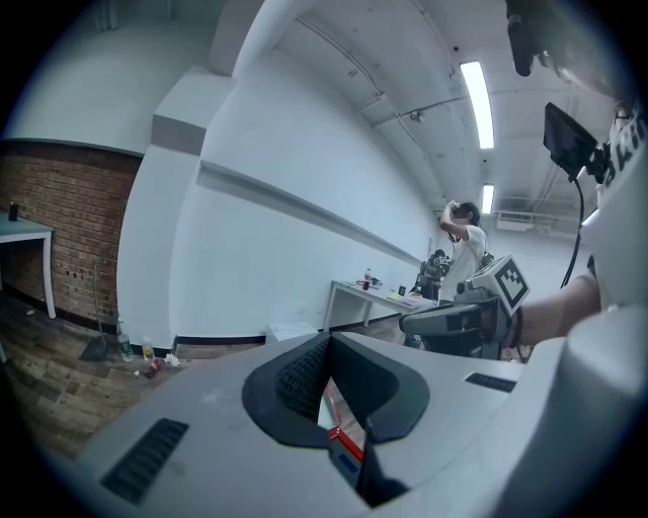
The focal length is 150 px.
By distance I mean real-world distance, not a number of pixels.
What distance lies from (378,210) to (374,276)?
1.047m

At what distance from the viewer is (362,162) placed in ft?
5.810

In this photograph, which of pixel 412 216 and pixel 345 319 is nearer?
pixel 345 319

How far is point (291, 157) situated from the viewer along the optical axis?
3.928 ft

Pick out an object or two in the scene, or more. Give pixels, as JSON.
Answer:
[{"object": "red box", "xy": [344, 441]}]

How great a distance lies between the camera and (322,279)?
1.778 metres

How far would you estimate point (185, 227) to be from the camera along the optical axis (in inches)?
35.22

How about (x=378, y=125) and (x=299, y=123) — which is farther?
(x=378, y=125)

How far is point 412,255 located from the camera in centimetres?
309.2

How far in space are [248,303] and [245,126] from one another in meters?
1.497

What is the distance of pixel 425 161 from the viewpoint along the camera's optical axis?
213.5cm

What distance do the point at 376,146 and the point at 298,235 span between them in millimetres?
1792

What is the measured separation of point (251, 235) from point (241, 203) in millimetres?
278

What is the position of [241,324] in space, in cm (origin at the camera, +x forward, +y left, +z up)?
(124.8, 80.0, -61.1)

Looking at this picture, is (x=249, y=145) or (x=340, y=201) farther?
(x=340, y=201)

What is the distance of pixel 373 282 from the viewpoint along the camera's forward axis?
225.6 centimetres

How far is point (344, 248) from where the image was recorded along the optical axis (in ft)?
6.373

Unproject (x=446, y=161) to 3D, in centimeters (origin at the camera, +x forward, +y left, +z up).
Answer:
(220.5, -224.9, 185.8)
